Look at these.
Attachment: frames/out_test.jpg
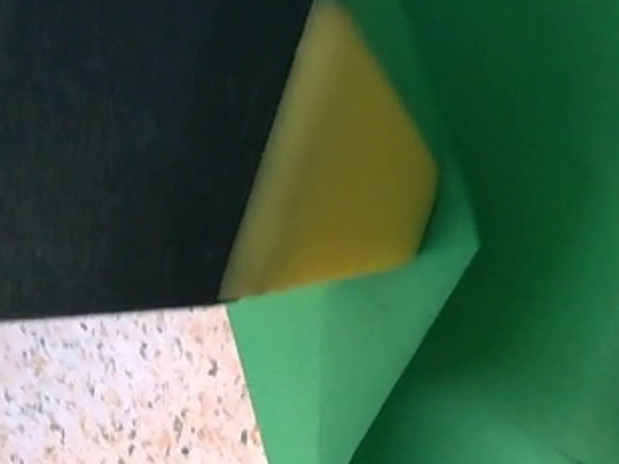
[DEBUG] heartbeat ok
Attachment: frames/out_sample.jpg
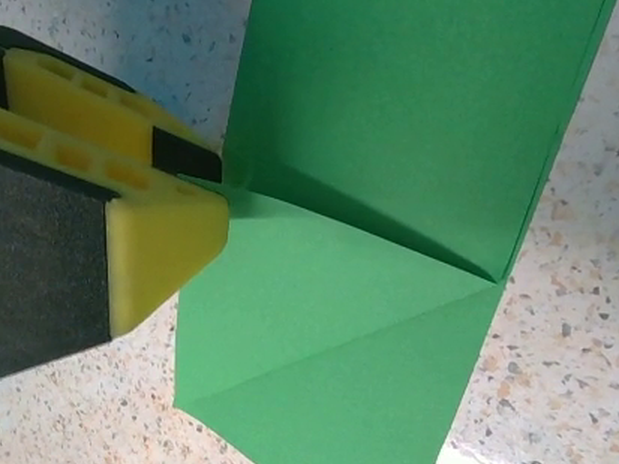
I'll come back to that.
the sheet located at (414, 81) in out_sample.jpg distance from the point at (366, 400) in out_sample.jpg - 8.8 cm
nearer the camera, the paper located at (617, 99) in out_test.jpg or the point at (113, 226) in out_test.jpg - the point at (113, 226) in out_test.jpg
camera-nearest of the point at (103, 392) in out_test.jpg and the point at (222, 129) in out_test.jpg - the point at (222, 129) in out_test.jpg
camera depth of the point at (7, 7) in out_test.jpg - 7.6 cm
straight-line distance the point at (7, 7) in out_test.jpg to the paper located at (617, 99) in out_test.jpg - 9.2 cm
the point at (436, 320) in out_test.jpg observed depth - 14.1 cm
